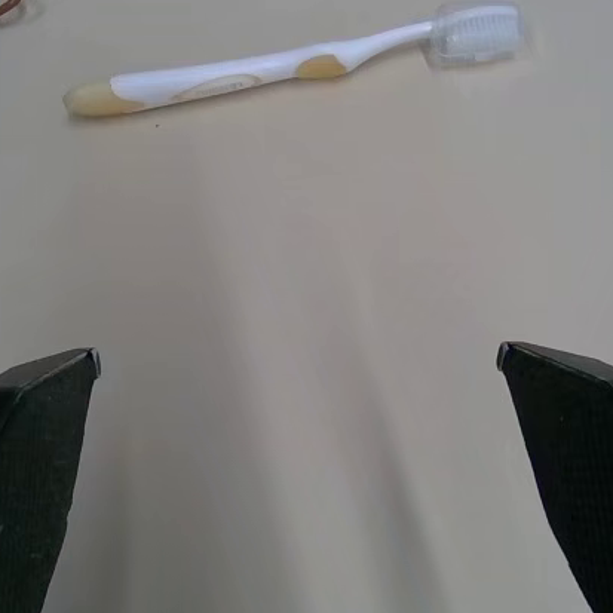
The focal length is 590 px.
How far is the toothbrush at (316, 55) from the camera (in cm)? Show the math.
Physical size ≈ 19.3 cm
Edge pixels: (70, 91), (519, 26)
Apparent size = sqrt((519 - 70)^2 + (91 - 26)^2) = 454 px
Distance = focal length * physical size / apparent size = 590 * 19.3 / 454 = 25.1 cm
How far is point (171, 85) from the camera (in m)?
0.231
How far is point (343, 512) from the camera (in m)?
0.158
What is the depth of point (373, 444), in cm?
16.7
